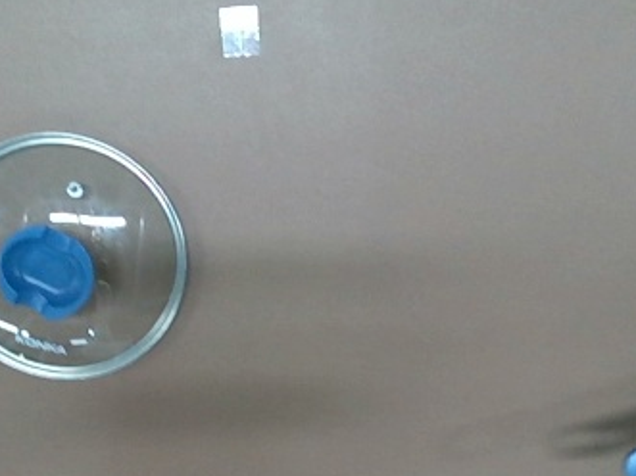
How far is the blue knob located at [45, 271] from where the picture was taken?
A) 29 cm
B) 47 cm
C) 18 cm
B)

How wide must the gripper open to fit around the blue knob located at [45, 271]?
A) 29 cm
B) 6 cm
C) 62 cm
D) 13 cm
B)

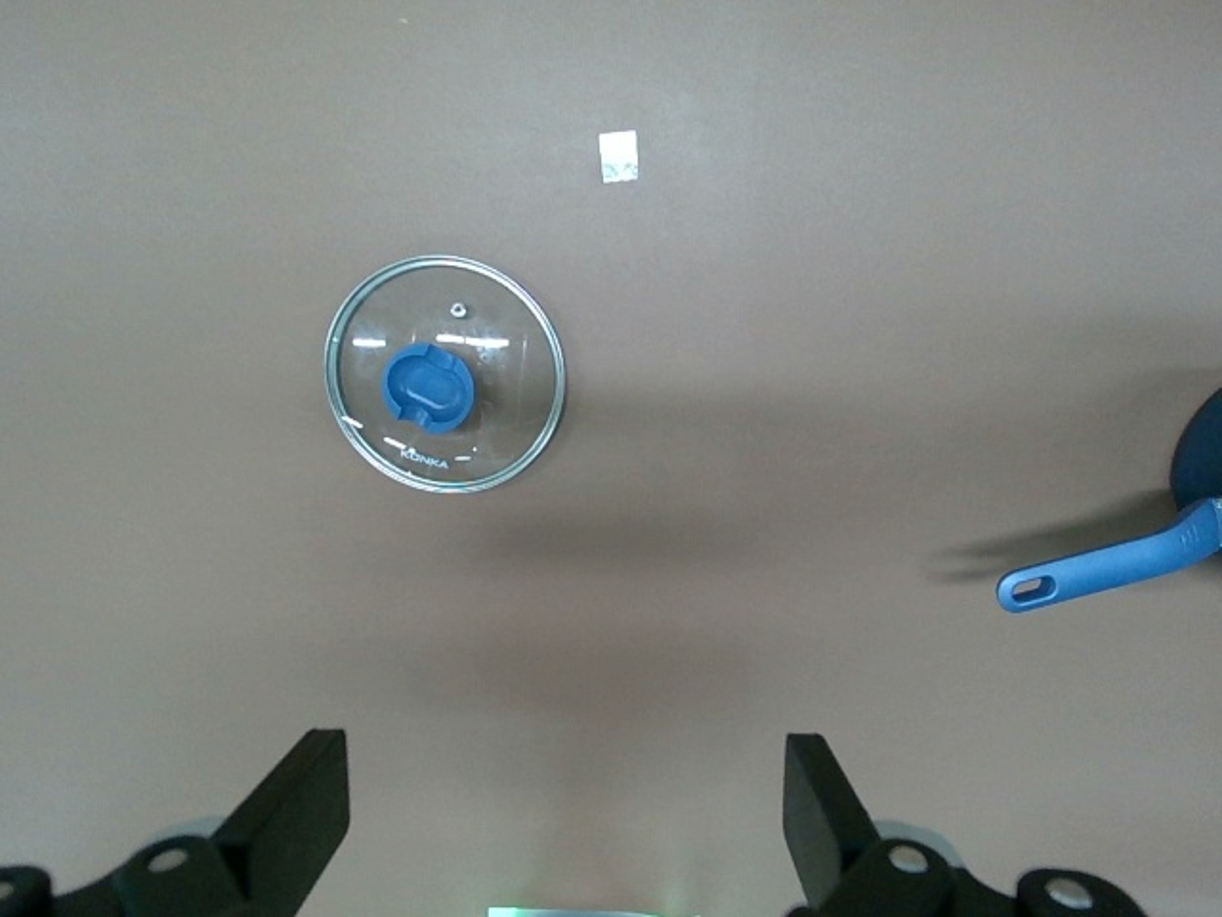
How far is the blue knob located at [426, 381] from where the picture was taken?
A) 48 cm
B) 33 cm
A)

